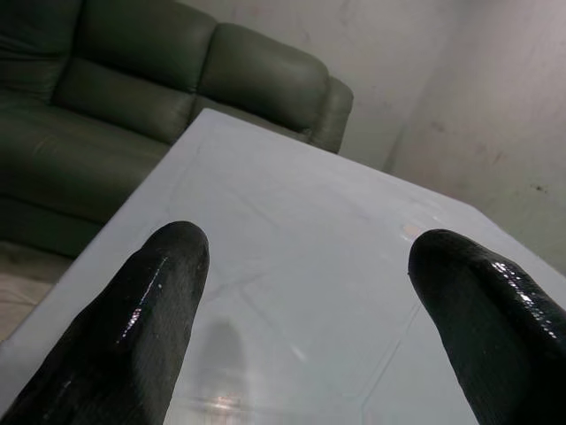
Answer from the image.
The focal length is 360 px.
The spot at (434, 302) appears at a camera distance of 0.091 m.
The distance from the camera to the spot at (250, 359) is 0.204 m.
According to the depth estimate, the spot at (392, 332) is 0.285 m from the camera.
